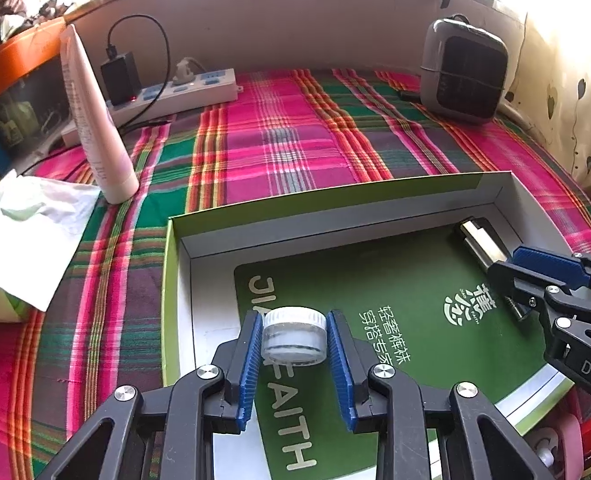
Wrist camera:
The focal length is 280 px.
### Let me know the depth of the spot at pixel (513, 336). Give it in centimeters. Leave out the unit.
12.1

### Could you work out the distance between the spot at pixel (247, 181) and the spot at pixel (481, 368) in centimeters? Leave out the unit.
19.7

### Say which is more distant from the camera: the spot at pixel (379, 331) or the spot at pixel (247, 181).
spot at pixel (247, 181)

### Is it the spot at pixel (188, 330) or the spot at pixel (95, 235) that's farther from the camera?
spot at pixel (95, 235)

### between the spot at pixel (92, 133) and the spot at pixel (481, 368) which is further from camera
spot at pixel (92, 133)

### How much is the distance from the spot at pixel (379, 331) to the spot at pixel (513, 336) in centimeters? Leave out the unit.
9.0

### Measure the straight-line distance from the spot at pixel (95, 235) to the spot at pixel (188, 330). Give it in centimeters. Leave out the unit.
12.2

